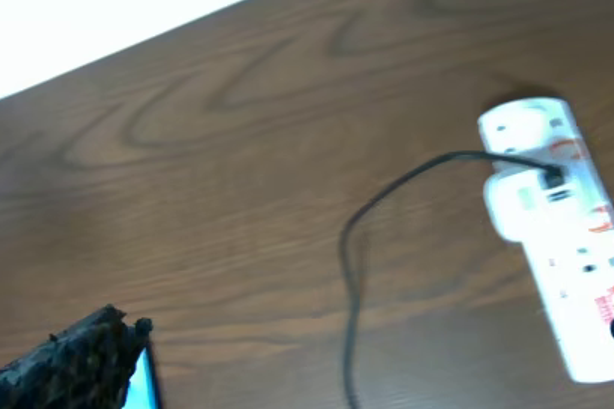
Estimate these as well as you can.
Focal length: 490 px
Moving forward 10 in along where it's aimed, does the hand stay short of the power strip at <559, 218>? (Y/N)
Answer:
N
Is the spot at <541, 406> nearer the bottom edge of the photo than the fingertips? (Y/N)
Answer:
Y
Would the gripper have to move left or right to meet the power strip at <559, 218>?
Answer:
right
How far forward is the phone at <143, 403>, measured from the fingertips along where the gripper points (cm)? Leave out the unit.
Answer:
22.4
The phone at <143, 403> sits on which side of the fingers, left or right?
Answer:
left
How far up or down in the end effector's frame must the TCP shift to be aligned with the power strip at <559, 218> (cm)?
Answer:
down by 10.5
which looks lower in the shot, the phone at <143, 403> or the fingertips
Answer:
the phone at <143, 403>
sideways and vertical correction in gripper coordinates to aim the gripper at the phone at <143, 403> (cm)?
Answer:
left by 18.8, then down by 30.6
